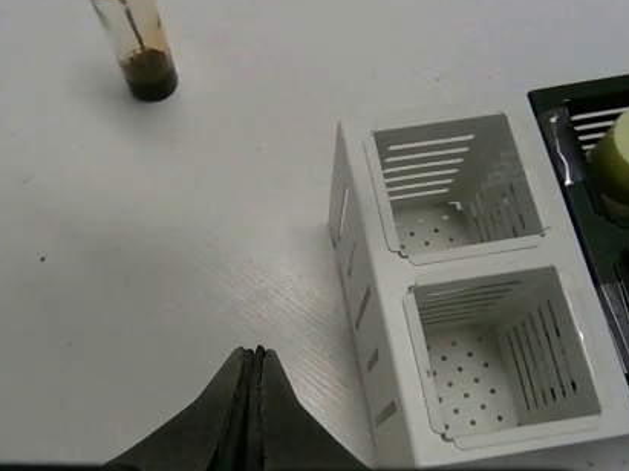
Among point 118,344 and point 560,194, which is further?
point 118,344

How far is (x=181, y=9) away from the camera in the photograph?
21.40 inches

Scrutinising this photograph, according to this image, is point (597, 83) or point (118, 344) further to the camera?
point (118, 344)

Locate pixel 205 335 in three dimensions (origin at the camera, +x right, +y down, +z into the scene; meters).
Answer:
(-0.078, 0.072, 0.420)

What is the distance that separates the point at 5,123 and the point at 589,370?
0.468 meters

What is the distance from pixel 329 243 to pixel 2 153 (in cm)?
27.8

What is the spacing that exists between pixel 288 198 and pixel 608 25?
1.030 feet

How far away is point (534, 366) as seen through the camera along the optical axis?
34.3 centimetres

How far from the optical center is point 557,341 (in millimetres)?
311

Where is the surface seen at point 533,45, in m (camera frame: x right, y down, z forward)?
(0.182, -0.158, 0.528)

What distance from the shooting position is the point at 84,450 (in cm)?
38.5

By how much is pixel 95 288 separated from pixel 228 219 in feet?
0.367

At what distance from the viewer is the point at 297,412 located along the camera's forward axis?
0.326 feet

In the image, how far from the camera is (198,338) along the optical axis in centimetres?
41.9

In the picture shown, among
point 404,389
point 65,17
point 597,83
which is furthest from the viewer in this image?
point 65,17

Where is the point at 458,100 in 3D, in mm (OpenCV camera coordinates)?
(115, -108, 504)

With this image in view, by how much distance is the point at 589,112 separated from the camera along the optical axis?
0.358 metres

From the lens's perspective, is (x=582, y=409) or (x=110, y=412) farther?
(x=110, y=412)

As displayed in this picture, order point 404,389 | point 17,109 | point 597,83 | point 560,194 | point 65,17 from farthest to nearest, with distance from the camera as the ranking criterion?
point 65,17 → point 17,109 → point 597,83 → point 560,194 → point 404,389

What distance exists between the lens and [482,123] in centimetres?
34.8

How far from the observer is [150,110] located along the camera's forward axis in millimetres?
499

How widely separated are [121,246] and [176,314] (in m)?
0.070
